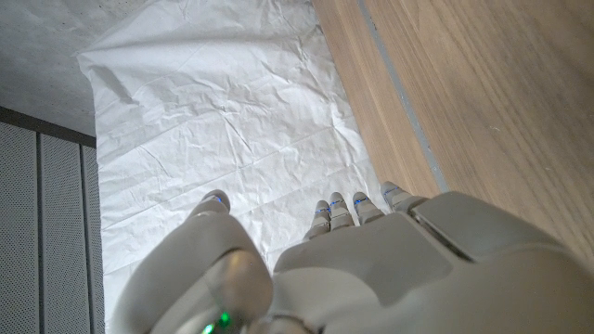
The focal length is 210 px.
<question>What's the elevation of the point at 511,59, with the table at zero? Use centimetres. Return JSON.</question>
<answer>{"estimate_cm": 0.0}</answer>
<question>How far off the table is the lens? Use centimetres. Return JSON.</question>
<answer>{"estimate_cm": 14.4}</answer>
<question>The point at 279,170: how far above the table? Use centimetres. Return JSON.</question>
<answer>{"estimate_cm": 24.0}</answer>
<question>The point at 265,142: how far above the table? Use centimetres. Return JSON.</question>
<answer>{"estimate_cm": 25.8}</answer>
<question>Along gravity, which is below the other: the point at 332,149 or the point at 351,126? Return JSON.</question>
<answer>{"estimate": "point at 351,126"}</answer>
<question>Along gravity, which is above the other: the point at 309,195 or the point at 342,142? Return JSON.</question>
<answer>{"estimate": "point at 309,195"}</answer>
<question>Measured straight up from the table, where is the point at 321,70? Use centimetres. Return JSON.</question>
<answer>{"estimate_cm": 4.3}</answer>
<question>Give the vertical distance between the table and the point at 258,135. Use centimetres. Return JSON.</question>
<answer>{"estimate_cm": 27.2}</answer>
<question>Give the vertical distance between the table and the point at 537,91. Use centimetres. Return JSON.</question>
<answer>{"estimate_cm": 0.0}</answer>
